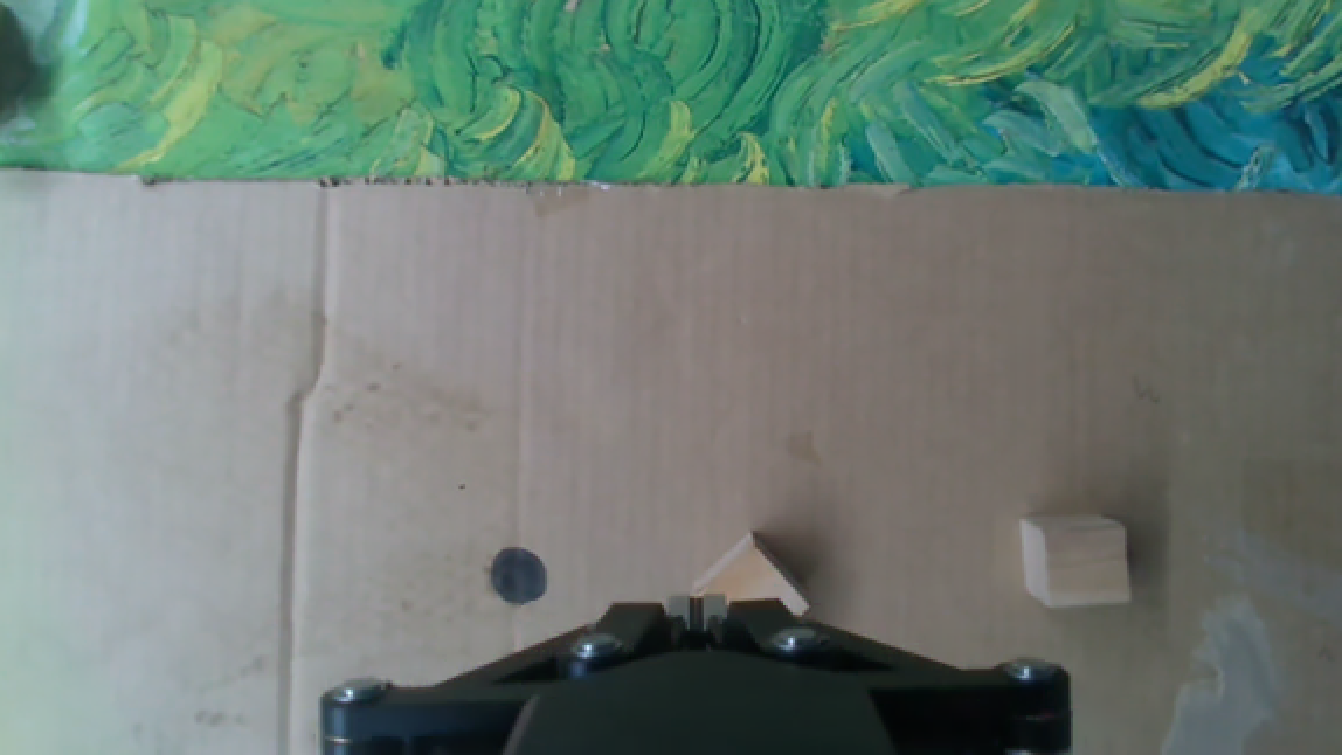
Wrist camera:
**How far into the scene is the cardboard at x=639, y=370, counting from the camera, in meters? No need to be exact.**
Around 0.42 meters.

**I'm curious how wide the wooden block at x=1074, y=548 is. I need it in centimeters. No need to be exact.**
Around 4 centimeters.

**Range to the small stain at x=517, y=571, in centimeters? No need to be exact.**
Around 41 centimeters.

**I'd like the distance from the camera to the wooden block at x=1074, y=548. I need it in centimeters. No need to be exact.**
Around 39 centimeters.

